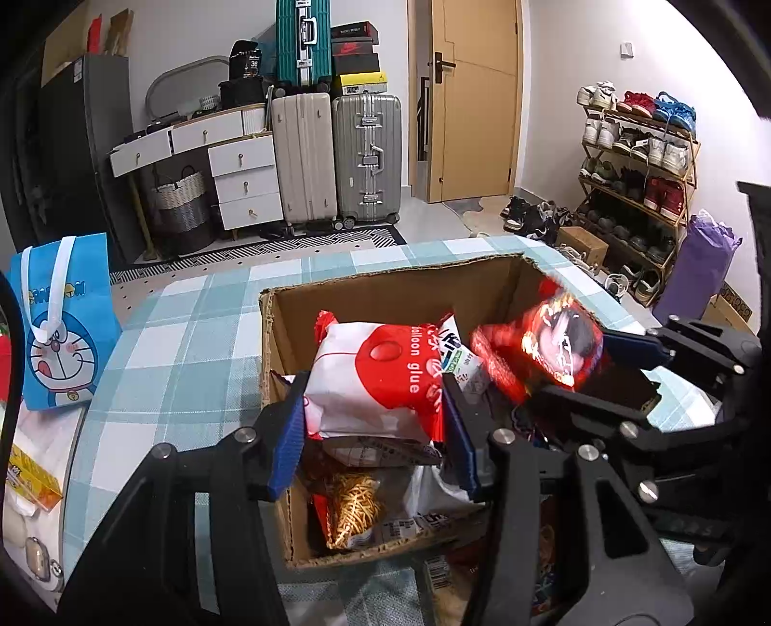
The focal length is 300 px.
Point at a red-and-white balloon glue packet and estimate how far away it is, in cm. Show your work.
Pixel: (376, 377)
Opposite edges: (310, 374), (441, 379)
Size in pixels = √((441 − 310)² + (379 − 374)²) = 131 px
Actual size ≈ 4.8 cm
Distance = focal length × actual size ÷ size in pixels = 300 × 4.8 ÷ 131 = 11.0 cm
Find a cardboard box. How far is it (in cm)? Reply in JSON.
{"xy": [577, 238], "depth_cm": 155.1}
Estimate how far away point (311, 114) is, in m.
1.600
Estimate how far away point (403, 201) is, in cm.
260.8
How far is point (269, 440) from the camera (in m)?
0.072
